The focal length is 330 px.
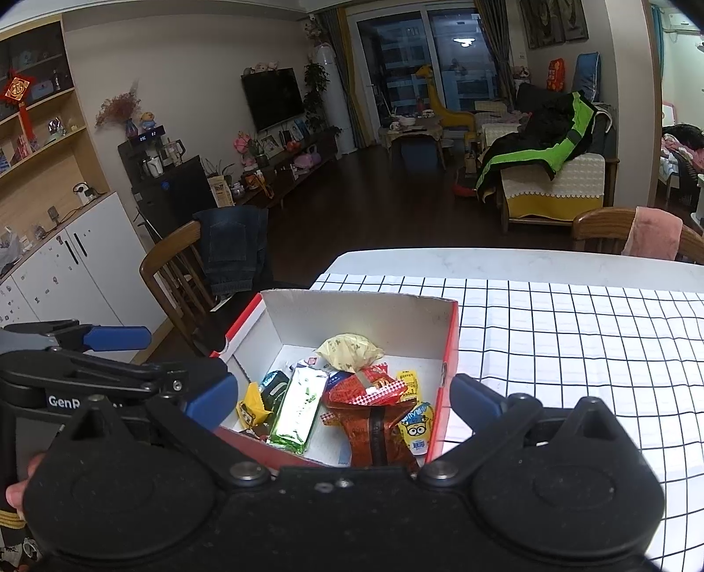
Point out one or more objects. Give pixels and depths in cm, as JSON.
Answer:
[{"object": "red packet", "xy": [364, 384], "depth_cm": 36.6}, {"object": "green bar", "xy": [299, 408], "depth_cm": 37.6}, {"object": "cartoon packet", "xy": [416, 427], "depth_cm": 34.4}, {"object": "checked cloth", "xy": [571, 342], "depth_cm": 38.3}]

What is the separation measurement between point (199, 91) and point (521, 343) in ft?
10.10

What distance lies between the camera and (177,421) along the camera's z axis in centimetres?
6.9

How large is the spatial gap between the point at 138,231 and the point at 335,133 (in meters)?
3.18

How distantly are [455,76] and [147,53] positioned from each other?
3.85 m

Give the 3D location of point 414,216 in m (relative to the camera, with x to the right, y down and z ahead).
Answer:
(0.524, -0.630, 2.364)

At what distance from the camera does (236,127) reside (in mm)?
2803

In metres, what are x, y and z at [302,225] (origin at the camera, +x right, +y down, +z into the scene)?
(-0.356, -0.640, 2.709)

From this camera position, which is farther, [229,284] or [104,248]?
[104,248]

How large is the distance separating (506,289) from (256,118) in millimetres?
3458

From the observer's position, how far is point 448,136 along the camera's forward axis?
12.563ft

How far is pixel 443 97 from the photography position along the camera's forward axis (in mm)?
3866

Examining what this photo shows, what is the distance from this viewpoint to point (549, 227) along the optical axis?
180.5 cm

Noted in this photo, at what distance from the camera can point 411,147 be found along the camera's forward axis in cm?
376.9

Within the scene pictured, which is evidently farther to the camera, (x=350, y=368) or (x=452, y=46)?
(x=452, y=46)

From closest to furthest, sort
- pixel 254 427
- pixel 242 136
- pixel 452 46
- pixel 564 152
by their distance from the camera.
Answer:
pixel 254 427
pixel 564 152
pixel 242 136
pixel 452 46

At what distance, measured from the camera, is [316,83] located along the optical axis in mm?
3727

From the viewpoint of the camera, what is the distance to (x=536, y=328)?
423 mm
